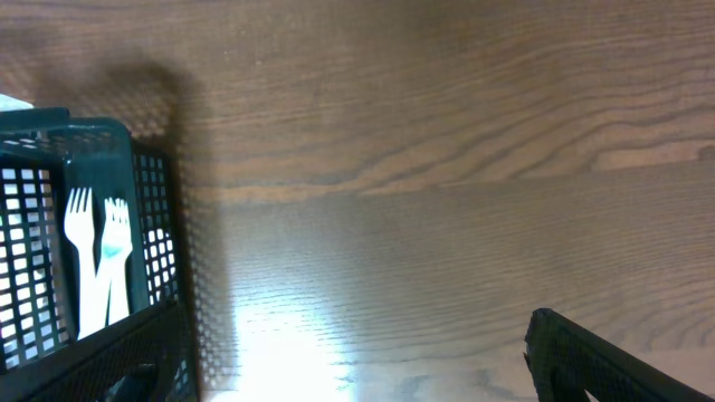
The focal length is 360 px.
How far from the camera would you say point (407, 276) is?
34.9 centimetres

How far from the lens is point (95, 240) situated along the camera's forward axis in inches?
13.20

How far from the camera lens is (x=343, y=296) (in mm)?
350

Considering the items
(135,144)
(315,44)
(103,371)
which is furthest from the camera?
(315,44)

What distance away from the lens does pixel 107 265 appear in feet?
1.09

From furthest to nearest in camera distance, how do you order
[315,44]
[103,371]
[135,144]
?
[315,44], [135,144], [103,371]

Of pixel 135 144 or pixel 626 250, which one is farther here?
pixel 626 250

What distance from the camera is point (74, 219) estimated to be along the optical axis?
1.095 ft

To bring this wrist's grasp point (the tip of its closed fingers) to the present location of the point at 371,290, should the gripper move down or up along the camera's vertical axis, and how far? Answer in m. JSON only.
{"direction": "down", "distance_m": 0.053}

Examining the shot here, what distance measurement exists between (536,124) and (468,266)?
0.490 feet

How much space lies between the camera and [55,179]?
0.33 meters

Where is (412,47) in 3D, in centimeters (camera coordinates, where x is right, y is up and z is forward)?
(5.5, 14.2, 33.9)

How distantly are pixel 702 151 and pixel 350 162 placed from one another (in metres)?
0.34

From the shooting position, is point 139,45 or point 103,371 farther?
point 139,45

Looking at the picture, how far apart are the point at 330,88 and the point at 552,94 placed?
0.21 m

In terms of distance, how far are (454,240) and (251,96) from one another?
23.6 centimetres

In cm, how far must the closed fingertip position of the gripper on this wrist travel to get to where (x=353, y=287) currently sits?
25.9

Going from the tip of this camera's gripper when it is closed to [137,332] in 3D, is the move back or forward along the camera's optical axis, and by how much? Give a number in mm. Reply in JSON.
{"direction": "back", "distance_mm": 17}

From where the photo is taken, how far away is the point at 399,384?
0.35 m

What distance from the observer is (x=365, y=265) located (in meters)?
0.35

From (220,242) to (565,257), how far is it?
333 mm

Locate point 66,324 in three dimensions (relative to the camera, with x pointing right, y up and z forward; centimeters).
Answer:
(-26.8, -11.6, 33.4)

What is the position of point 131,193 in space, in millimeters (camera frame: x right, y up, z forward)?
(-163, 4, 264)

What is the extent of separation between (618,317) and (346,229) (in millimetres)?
278

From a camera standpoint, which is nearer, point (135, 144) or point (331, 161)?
point (135, 144)

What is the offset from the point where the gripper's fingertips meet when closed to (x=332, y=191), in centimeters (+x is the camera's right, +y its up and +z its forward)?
(-2.1, 4.2, 25.0)

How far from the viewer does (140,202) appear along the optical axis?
0.27 m
